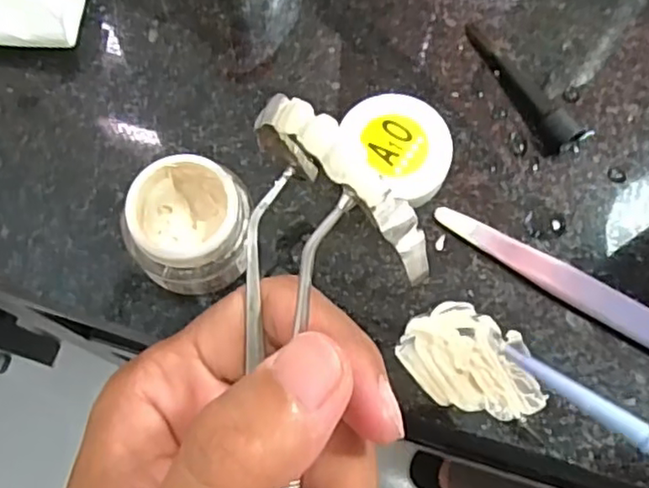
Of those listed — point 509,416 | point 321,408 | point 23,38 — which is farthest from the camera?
point 23,38

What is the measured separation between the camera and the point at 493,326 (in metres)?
0.173

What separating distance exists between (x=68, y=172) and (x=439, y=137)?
10.5 centimetres

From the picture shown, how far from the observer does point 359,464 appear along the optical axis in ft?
0.461

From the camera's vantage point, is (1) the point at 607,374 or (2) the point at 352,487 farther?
(1) the point at 607,374

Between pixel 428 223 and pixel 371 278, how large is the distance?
0.90 inches

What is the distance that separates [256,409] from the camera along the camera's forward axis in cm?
11.6

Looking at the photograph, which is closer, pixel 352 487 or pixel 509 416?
pixel 352 487

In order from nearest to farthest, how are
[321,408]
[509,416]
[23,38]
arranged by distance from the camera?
[321,408], [509,416], [23,38]

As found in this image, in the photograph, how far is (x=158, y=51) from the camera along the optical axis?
7.79 inches

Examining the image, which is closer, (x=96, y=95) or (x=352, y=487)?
(x=352, y=487)

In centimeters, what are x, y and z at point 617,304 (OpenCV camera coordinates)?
(7.7, 1.6, 17.2)

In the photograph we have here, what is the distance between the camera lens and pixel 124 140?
0.618 feet

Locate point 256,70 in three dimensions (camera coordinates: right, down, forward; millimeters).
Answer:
(-20, -52, 197)

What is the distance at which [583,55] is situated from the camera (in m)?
0.200

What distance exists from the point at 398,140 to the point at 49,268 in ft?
0.331

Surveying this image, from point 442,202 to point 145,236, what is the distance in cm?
8.2

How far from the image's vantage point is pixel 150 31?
20.0 centimetres

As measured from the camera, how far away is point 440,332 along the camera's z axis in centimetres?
17.2

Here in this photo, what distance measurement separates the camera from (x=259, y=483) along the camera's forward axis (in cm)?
11.2

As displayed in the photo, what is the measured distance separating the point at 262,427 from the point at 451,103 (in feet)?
0.390

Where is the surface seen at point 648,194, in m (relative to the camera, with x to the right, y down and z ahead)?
(0.092, -0.014, 0.185)

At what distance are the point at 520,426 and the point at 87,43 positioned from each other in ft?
0.547
